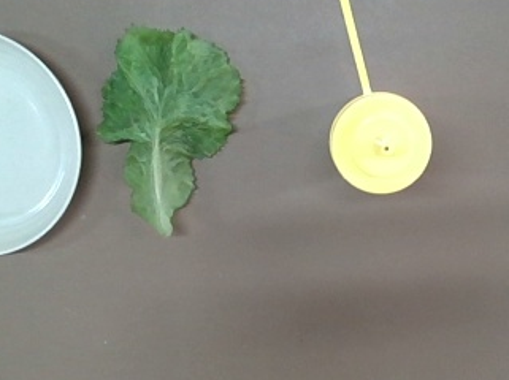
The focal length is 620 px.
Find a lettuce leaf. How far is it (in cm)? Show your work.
Location: (172, 94)
Edges: (127, 183), (199, 38)
Span in the image = √((199 - 127)² + (183 - 38)²) = 162 px
True span ≈ 14.0 cm
Distance = focal length · true span / span in the image = 620 · 14.0 / 162 = 53.6 cm
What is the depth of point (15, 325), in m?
0.58
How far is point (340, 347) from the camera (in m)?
0.57
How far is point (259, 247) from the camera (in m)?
0.56
